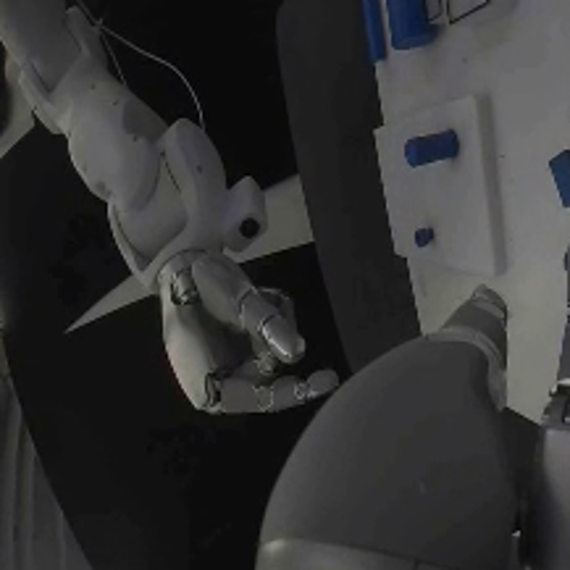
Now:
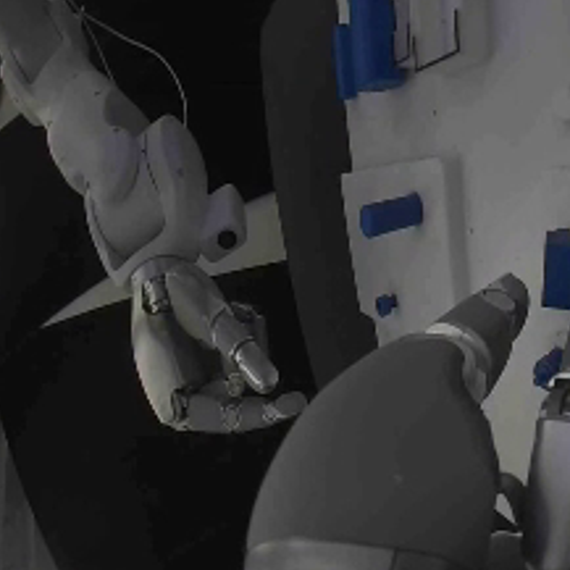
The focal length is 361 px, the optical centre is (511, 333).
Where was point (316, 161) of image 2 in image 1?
[342, 128]
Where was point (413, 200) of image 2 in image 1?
[449, 136]
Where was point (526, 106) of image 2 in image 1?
[546, 43]
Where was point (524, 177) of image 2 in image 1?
[546, 101]
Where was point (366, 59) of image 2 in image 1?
[400, 19]
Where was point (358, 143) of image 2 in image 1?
[390, 98]
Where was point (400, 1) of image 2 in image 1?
out of view
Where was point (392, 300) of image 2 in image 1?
[429, 232]
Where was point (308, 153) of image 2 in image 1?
[334, 121]
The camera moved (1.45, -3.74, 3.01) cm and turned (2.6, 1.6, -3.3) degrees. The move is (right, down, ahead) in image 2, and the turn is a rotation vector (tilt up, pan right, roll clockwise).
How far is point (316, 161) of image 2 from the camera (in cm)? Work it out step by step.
Same point in image 1: (342, 128)
Lens distortion: too large to triangulate
Estimated depth ≈ 32.8 cm
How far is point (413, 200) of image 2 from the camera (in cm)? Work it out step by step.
Same point in image 1: (449, 136)
Lens distortion: too large to triangulate
Estimated depth ≈ 19.8 cm
